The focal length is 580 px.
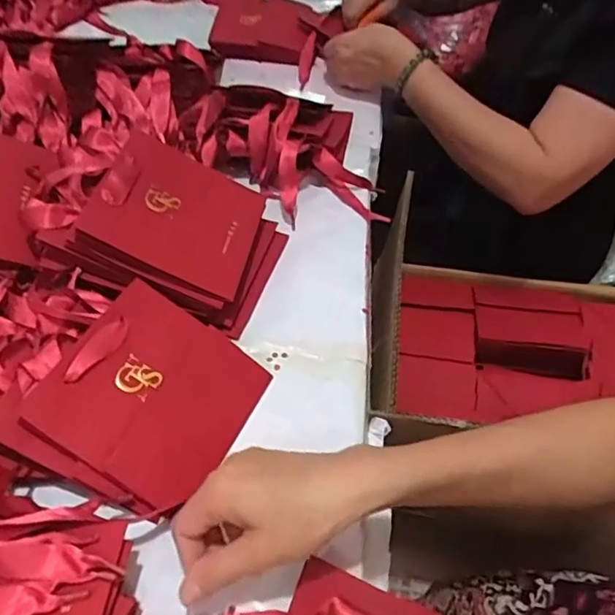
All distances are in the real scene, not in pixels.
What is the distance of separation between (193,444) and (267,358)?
10.4 cm

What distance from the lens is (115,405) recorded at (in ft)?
1.41

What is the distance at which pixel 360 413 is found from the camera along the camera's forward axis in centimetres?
48.3

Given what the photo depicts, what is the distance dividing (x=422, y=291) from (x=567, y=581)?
0.45 metres

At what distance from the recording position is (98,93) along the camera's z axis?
64.7cm

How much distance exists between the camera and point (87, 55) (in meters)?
0.72

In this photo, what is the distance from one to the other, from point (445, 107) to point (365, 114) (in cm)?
10.9

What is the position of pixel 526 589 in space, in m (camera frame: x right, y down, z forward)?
(0.183, 0.235, 0.488)

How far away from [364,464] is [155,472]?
16.0 cm

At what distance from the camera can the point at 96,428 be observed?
417 mm

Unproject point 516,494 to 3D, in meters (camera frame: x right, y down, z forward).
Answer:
(0.134, 0.119, 0.374)

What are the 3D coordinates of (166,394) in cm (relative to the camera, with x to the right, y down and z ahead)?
(-10.8, 6.7, 45.1)

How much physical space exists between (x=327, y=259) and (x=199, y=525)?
304mm

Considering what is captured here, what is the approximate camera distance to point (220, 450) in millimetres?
449

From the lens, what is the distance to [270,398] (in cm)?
49.4

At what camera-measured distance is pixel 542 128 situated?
677mm

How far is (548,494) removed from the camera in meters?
0.38

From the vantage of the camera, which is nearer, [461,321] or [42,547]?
[42,547]

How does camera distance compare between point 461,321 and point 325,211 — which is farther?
point 461,321

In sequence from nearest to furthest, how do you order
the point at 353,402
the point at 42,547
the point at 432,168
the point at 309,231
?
the point at 42,547
the point at 353,402
the point at 309,231
the point at 432,168

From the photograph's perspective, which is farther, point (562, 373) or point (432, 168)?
point (432, 168)

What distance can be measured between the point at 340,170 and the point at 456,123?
18.5 centimetres

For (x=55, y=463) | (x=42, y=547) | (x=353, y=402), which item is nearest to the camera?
(x=42, y=547)
